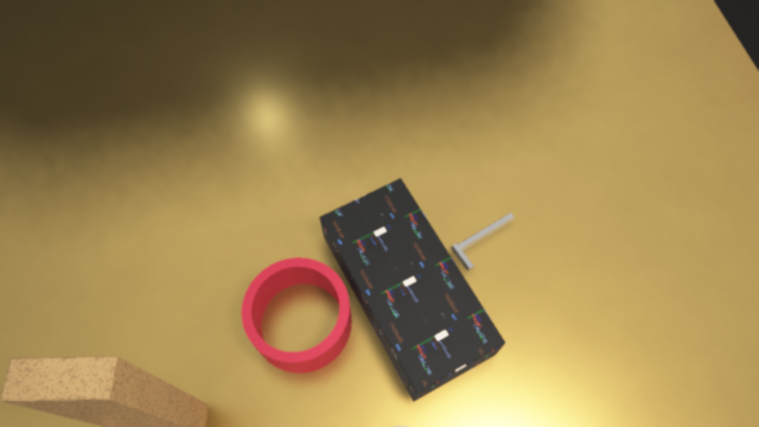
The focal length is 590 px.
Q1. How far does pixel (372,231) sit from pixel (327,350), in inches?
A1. 4.5 inches

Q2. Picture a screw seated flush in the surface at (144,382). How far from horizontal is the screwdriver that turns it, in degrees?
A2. 0°

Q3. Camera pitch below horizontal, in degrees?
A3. 64°

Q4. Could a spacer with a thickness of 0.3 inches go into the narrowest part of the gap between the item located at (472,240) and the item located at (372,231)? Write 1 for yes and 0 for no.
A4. 1

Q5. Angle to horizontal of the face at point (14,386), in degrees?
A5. 0°

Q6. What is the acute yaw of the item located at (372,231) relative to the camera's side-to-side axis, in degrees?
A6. 62°

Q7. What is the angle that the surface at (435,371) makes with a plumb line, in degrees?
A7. 89°

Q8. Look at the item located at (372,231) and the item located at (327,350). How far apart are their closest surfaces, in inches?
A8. 0.4 inches

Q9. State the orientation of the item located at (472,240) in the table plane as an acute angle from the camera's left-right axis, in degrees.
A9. 32°

